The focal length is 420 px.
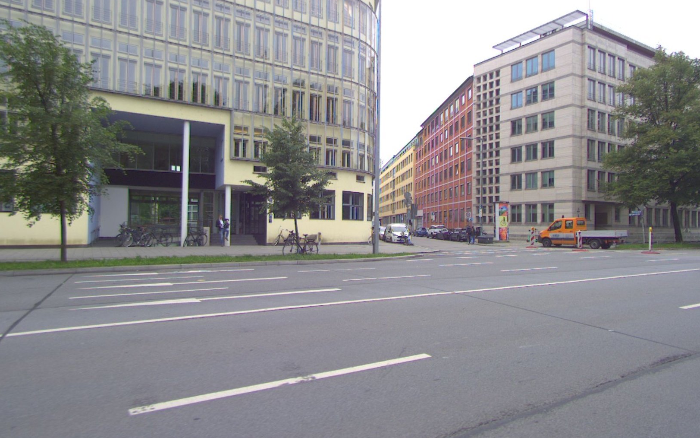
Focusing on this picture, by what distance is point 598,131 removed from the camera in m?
45.9

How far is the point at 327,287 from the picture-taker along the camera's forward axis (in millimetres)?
8379

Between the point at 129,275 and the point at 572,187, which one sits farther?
the point at 572,187

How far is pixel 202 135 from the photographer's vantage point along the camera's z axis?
2911 cm

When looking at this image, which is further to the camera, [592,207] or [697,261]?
[592,207]

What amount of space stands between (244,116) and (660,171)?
114 ft

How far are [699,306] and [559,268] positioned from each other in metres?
5.61

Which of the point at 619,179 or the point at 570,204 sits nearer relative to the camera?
the point at 619,179

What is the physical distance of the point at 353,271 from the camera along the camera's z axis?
38.8 feet

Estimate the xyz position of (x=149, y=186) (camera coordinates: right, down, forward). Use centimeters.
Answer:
(-1417, -219, 2942)

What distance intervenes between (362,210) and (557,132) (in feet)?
85.4

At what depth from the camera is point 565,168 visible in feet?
144

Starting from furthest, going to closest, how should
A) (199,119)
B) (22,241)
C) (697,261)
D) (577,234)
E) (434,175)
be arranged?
(434,175) → (577,234) → (199,119) → (22,241) → (697,261)

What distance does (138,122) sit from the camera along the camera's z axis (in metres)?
25.7

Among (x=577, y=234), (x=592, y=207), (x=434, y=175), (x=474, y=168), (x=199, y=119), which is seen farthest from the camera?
(x=434, y=175)

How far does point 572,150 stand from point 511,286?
40.6 m

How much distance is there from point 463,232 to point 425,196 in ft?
123

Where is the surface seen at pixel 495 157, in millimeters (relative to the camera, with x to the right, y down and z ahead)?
(17433, -7027, 51593)

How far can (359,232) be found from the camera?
100ft

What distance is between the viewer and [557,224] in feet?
114

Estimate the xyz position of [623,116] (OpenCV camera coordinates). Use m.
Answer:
(25.02, -9.03, 39.98)

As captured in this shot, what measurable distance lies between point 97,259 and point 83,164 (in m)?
2.91

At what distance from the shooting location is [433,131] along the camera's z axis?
72658 mm
